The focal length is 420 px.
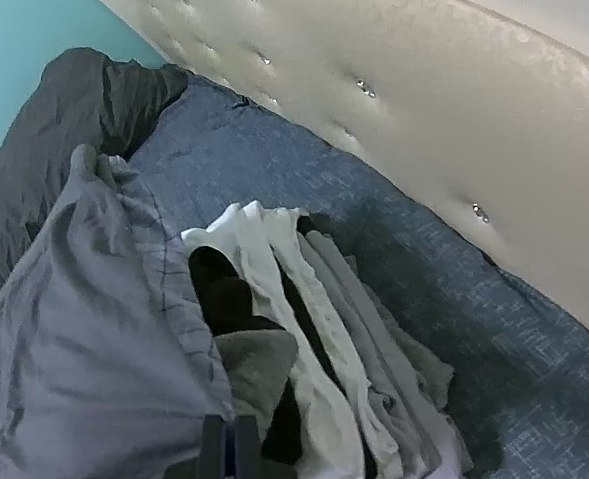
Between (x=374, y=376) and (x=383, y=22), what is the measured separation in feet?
0.755

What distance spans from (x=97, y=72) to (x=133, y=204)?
2.497ft

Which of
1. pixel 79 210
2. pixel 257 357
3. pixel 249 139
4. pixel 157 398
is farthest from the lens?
pixel 249 139

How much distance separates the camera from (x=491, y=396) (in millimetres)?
280

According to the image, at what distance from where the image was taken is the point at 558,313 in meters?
0.289

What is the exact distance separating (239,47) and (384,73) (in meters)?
0.273

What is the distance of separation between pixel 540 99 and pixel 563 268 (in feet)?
0.484

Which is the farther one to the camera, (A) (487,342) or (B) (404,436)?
(A) (487,342)

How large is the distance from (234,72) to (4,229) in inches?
27.53

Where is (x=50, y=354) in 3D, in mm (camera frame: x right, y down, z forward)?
(-121, 54, 178)

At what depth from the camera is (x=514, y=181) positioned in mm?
254

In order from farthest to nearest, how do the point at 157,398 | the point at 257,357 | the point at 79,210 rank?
the point at 79,210 → the point at 257,357 → the point at 157,398

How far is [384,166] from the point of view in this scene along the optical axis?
444 mm

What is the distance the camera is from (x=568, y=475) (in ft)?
0.702

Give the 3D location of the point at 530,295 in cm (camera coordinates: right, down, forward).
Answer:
(20.1, 3.7, 31.3)

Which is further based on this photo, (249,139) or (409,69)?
(249,139)

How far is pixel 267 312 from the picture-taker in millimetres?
288

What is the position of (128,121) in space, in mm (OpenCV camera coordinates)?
(-345, -265, 835)

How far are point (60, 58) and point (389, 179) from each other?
0.789 metres

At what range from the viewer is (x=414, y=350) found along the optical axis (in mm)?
312

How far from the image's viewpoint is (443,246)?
0.375 m

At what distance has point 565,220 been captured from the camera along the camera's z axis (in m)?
0.230

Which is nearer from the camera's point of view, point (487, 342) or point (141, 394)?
point (141, 394)
